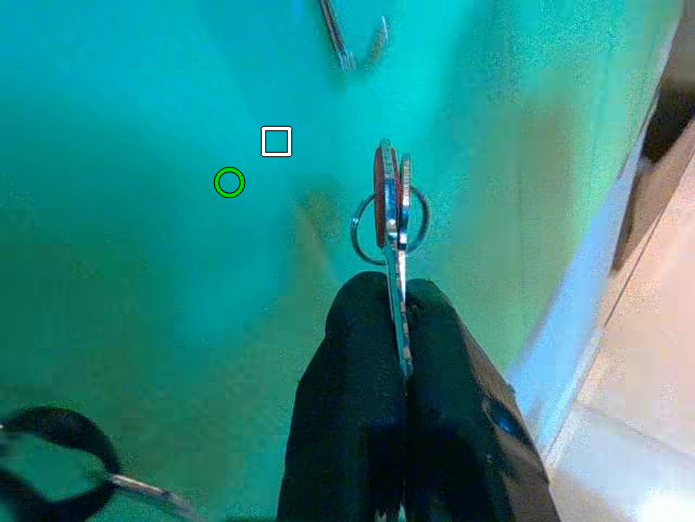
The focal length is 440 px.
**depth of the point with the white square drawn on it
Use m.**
0.095 m

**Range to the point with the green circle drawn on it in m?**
0.090 m

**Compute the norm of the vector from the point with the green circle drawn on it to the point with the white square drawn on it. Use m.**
0.014 m

